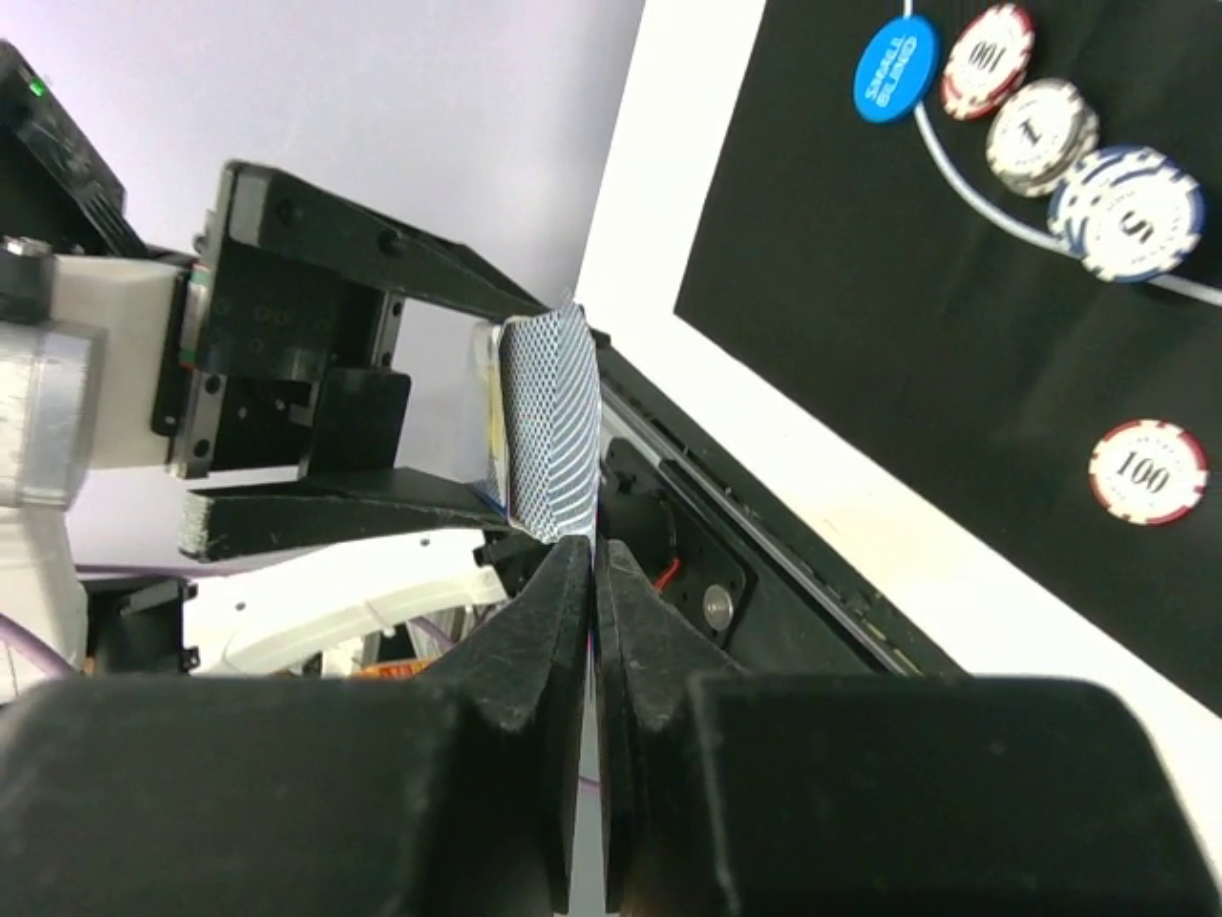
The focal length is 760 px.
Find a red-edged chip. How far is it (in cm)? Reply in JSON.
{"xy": [990, 56], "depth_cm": 33.3}
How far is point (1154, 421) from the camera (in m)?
0.282
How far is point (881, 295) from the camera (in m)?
0.400
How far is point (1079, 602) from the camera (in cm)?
30.7
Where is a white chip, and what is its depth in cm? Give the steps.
Pixel: (1148, 467)
Opposite edges: (1148, 421), (1148, 524)
Size in the image = 524 - 421 = 103 px
Actual size ≈ 3.9 cm
Distance = focal length × actual size / size in the image = 760 × 3.9 / 103 = 28.8 cm
